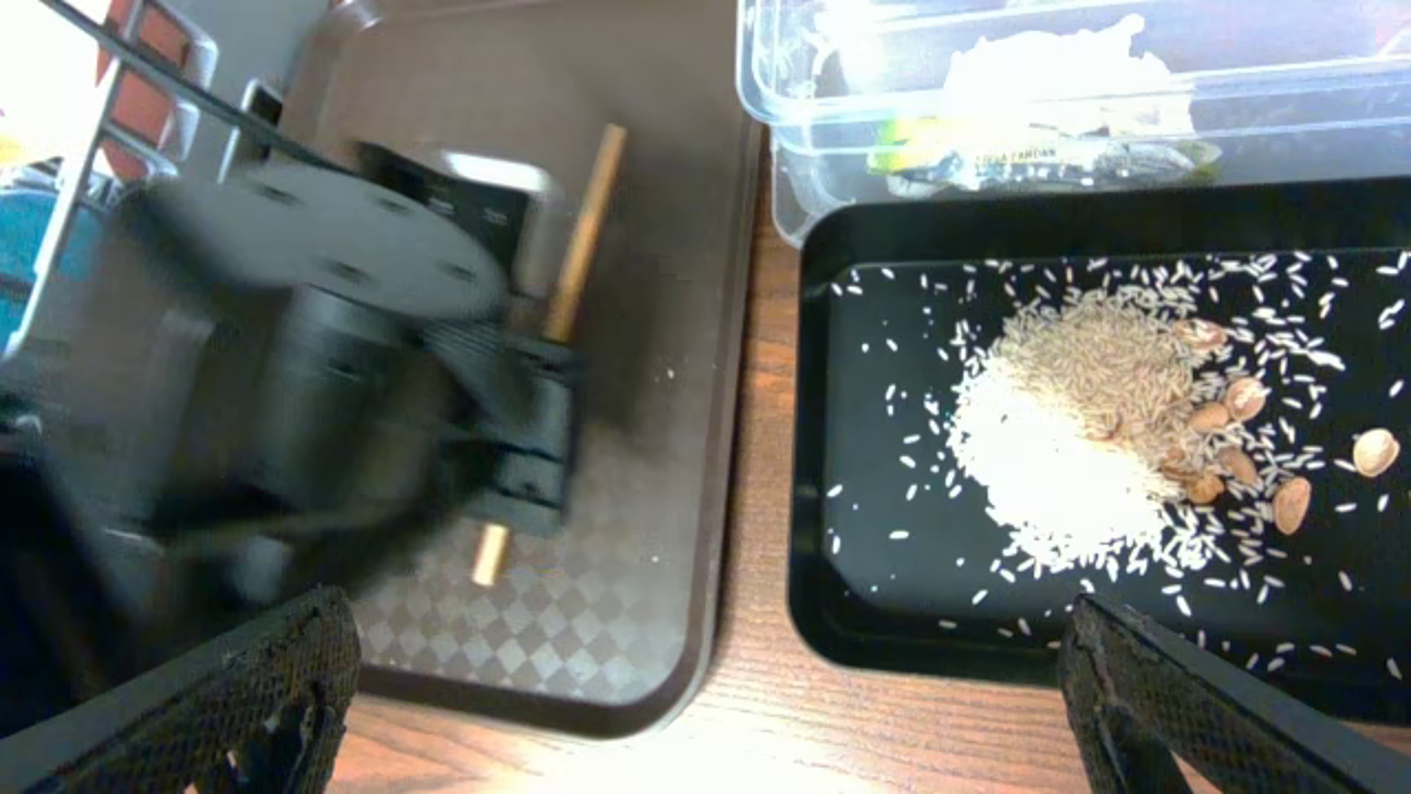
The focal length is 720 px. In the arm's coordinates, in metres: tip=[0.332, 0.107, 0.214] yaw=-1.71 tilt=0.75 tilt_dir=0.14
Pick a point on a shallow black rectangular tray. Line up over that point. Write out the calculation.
Shallow black rectangular tray: pixel (874, 592)
Where the gripper would land: (830, 625)
Offset right in the picture ≈ 0.018 m
Offset up in the picture ≈ 0.013 m
Picture right, in the arm's axes = (cos(yaw), sin(yaw)) = (cos(-1.71), sin(-1.71)) = (-0.139, -0.990)
Picture up, in the arm's axes = (-sin(yaw), cos(yaw)) = (0.990, -0.139)
Move = offset right × picture right + offset up × picture up = 0.018 × (-0.139, -0.990) + 0.013 × (0.990, -0.139) = (0.010, -0.020) m
Target = tip + move = (0.332, 0.107) + (0.010, -0.020) = (0.342, 0.087) m
Length of the move = √(0.010² + (-0.020)²) = 0.022 m
Already lined up (within 0.02 m)? 0.022 ≥ 0.02, so no
